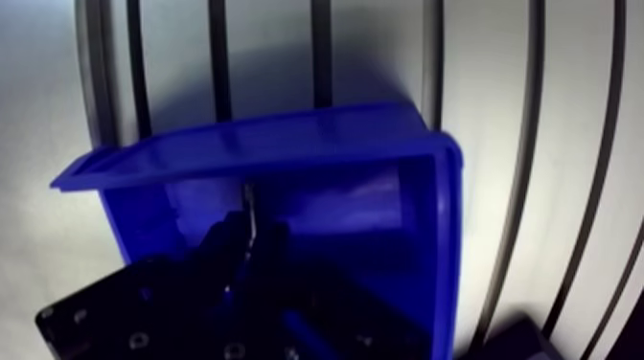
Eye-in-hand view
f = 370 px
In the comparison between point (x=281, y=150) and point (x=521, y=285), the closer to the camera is point (x=281, y=150).
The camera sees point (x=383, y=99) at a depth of 16 cm.
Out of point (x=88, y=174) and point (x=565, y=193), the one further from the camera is point (x=565, y=193).
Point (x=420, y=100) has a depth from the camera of 16 cm.
